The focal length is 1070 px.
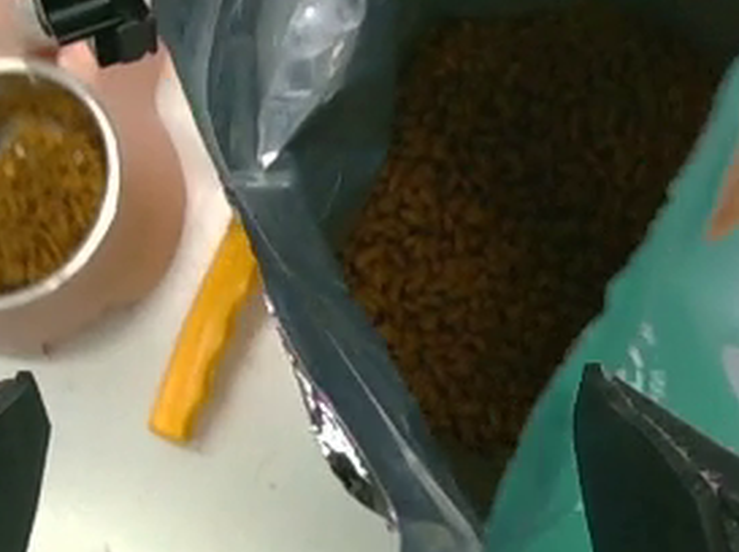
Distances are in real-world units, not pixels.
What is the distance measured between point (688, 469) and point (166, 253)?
47.8cm

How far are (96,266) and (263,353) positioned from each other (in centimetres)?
9.5

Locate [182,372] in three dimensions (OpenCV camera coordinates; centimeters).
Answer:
(-9.3, 4.8, 52.8)

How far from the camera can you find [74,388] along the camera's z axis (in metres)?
0.562

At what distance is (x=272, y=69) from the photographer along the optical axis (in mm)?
237

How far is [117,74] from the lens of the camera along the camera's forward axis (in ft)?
1.828

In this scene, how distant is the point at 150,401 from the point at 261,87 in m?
0.346

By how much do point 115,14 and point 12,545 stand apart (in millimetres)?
80

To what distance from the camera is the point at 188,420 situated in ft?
1.734

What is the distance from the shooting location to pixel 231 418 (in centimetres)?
54.5

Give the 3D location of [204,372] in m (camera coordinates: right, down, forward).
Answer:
(-0.082, 0.048, 0.529)

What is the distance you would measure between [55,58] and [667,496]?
0.501 m

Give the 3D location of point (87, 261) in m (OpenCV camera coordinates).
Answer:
(-0.139, -0.007, 0.522)

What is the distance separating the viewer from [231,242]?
1.719 feet

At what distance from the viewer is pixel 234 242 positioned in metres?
0.524

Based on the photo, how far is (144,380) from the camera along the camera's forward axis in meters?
0.556

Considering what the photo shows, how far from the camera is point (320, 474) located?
0.531 m
